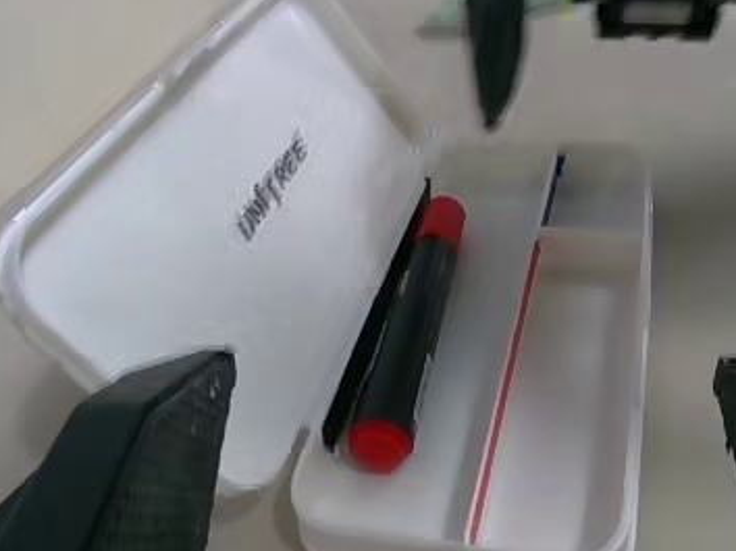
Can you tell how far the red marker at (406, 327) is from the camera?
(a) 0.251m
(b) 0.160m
(a) 0.251m

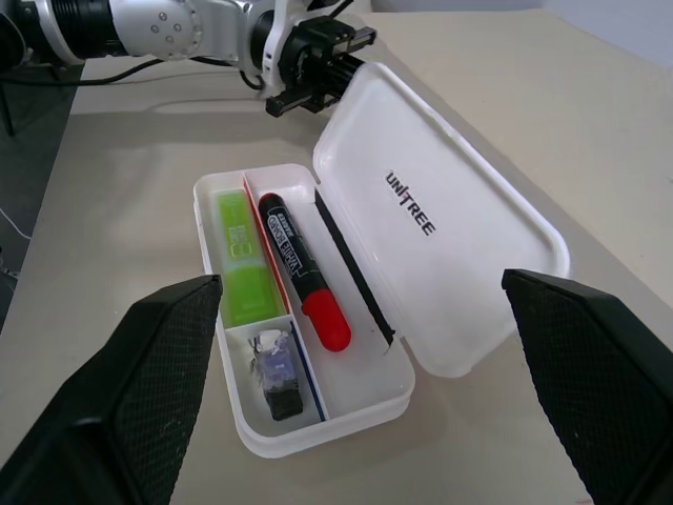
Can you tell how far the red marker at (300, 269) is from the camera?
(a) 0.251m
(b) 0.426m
(a) 0.251m

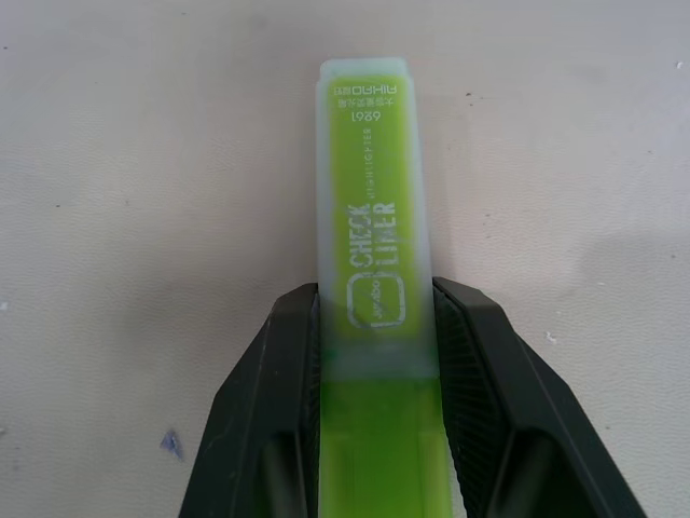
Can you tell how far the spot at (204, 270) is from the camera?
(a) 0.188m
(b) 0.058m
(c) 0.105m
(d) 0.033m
(c) 0.105m

